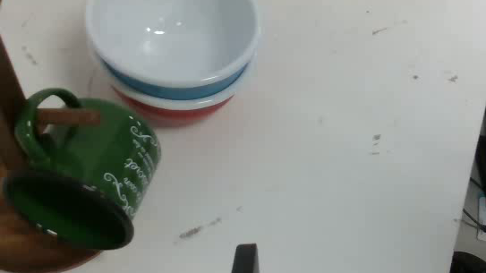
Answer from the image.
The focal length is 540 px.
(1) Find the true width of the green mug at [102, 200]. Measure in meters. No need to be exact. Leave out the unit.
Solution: 0.08
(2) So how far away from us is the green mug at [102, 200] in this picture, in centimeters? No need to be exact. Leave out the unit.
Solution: 35
